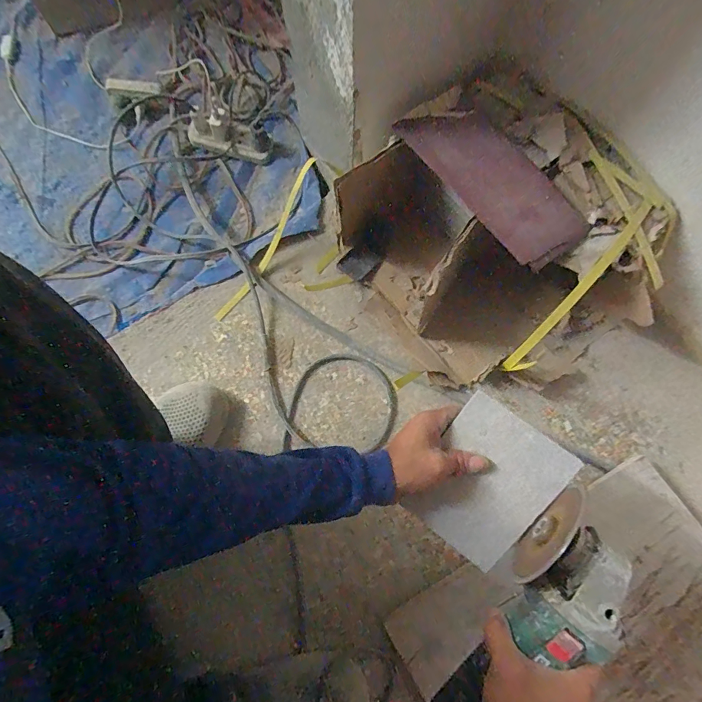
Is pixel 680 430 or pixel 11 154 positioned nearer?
pixel 680 430

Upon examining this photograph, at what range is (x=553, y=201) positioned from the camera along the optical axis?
53.4cm

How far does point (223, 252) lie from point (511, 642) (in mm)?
627

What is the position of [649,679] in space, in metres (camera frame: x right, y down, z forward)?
(0.358, 0.396, 0.471)

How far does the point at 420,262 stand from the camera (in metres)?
0.643

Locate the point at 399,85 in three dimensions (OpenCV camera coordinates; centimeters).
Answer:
(6.0, -33.4, 53.0)

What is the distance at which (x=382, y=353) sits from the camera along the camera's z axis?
0.632 metres

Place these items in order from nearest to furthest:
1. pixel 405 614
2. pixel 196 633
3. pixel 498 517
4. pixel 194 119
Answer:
pixel 498 517, pixel 196 633, pixel 405 614, pixel 194 119

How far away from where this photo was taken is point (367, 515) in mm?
559

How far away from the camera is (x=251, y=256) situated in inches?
26.19

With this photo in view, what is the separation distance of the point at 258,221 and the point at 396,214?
11.00 inches

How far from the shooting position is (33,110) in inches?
32.67

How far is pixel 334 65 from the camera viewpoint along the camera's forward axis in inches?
19.79

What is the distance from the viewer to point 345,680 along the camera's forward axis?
0.471m

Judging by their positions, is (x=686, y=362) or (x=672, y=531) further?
(x=686, y=362)

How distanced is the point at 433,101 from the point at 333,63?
14.7cm

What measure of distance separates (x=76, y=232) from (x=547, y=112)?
0.791 metres

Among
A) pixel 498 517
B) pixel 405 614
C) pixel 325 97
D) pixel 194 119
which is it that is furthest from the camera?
pixel 194 119

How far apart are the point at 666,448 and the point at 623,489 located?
114 millimetres

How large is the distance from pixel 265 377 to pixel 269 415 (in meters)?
0.060

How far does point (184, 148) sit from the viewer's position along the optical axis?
0.778 meters

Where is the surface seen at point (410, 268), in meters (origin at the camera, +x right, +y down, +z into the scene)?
(0.093, -0.129, 0.649)

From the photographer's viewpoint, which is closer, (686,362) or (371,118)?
(371,118)
